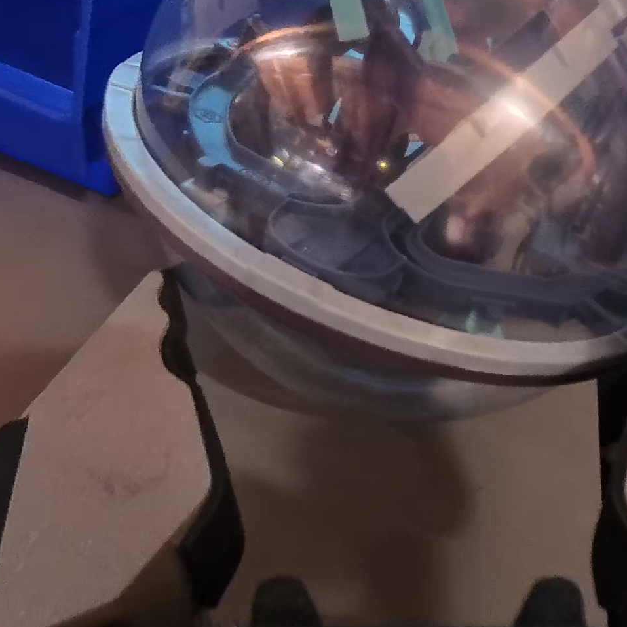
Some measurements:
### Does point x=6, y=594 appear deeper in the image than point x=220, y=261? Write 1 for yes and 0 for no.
0

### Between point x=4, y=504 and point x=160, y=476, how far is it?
19 millimetres

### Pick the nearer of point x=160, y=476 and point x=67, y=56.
Point x=160, y=476

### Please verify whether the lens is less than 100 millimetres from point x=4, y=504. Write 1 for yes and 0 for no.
1

